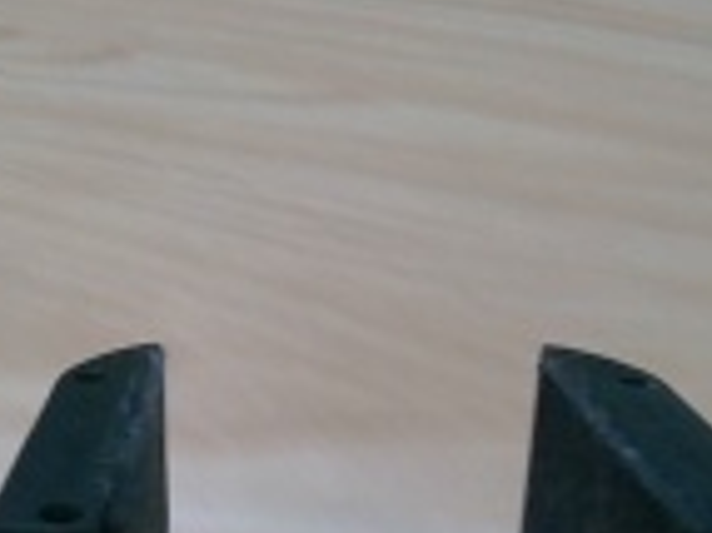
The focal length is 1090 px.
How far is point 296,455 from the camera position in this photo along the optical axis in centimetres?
18.6

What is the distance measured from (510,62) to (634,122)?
39mm

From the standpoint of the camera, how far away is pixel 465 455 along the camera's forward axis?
0.19 m

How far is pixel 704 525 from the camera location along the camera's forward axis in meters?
0.07

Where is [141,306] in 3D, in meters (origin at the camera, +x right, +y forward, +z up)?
(-0.043, 0.215, -0.008)

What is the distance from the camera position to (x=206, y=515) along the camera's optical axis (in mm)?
176

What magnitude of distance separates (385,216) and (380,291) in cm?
2.6

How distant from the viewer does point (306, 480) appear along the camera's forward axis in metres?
0.18

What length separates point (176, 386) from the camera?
0.650 feet

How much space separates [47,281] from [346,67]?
0.11m

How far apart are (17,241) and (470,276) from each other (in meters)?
0.10

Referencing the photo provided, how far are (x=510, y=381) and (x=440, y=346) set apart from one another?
0.050 feet

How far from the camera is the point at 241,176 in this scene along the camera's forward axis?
253 millimetres

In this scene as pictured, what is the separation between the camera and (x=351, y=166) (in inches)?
10.10

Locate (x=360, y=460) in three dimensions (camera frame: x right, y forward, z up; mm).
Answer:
(1, 186, -34)

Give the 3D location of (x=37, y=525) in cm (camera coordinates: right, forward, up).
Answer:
(-2.2, 7.2, -1.8)

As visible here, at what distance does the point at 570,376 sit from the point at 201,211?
0.15 m

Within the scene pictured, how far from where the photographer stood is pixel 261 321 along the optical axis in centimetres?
21.3
